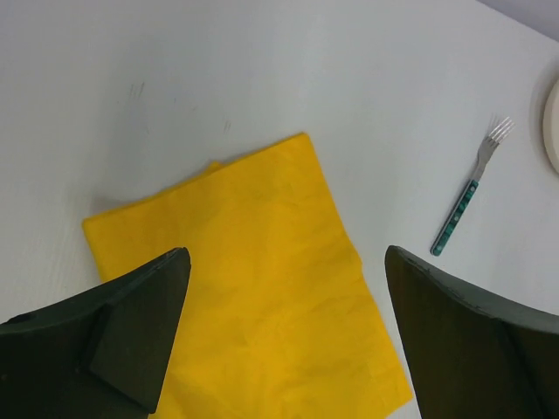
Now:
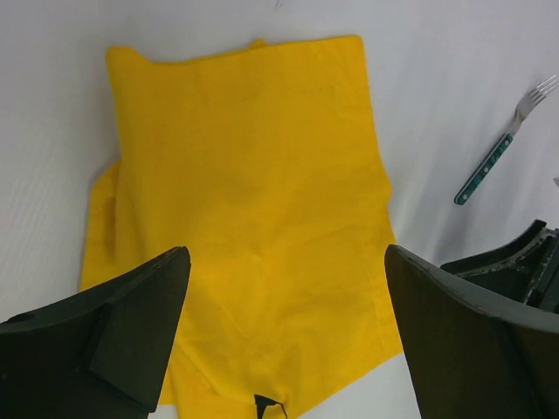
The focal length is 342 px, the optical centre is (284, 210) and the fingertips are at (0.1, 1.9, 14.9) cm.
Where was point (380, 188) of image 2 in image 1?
[350, 259]
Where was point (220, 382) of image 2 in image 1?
out of view
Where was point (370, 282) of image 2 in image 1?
[359, 345]
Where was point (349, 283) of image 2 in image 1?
[338, 350]
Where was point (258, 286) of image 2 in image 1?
[249, 372]
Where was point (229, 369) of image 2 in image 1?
out of view
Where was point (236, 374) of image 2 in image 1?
out of view
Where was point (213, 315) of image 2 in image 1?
[210, 407]
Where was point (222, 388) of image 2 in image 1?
out of view
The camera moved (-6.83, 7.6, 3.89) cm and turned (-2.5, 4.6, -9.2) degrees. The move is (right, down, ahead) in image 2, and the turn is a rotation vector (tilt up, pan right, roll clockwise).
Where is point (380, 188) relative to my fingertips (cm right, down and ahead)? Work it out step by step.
Match in image 1: (350, 259)
Lens distortion: small
With the camera's turn undone = (350, 259) rotated by (2.5, -4.6, 9.2) degrees = (314, 251)
Shift in x = 314 - 380 = -66 px
Pixels from centre = 314 - 284 = 30 px
Depth = (focal length · move right - pixels from centre · move ahead) / shift = (342 · (-6.83) - 30 · 3.89) / (-66) = (-2335.86 - 116.7) / (-66) = -2452.56 / (-66) = 37.2 cm
Right of the camera = (x - centre x) · depth / focal length = (380 - 284) · 37.2 / 342 = 10.4 cm
Down from the camera = (y - centre y) · depth / focal length = (188 - 210) · 37.2 / 342 = -2.4 cm
From the fingertips = (right, down, depth) - fingertips = (10.4, -2.4, 37.2) - (0.1, 1.9, 14.9) = (10.3, -4.3, 22.3) cm
Between the fingers? no
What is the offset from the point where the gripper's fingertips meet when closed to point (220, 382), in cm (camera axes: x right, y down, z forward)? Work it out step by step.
Match in image 1: out of view, so can't triangulate
Depth by eye ≈ 31.7 cm
Right of the camera ≈ -5.9 cm
Down from the camera ≈ 16.2 cm
From the fingertips = (right, down, depth) - fingertips = (-5.9, 16.2, 31.7) - (0.1, 1.9, 14.9) = (-6.0, 14.3, 16.8) cm
Between the fingers? no
